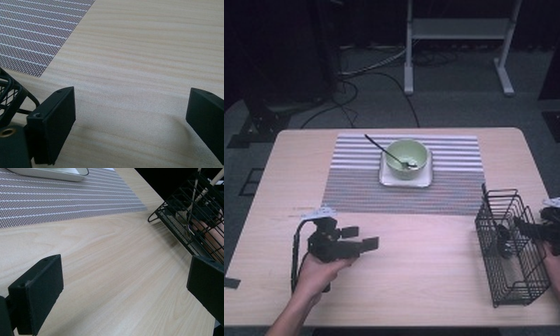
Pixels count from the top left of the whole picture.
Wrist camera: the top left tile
Tell me: pixel column 188, row 68 or pixel column 146, row 137, which is nearer the camera?
pixel column 146, row 137

Is pixel column 218, row 132 at a shallower depth than pixel column 49, row 18? (yes/no)
yes

Pixel column 40, row 30 vs pixel column 213, row 83: is the first one farther from the camera? (yes/no)
yes

the depth at pixel column 80, row 148?
about 10.4 cm

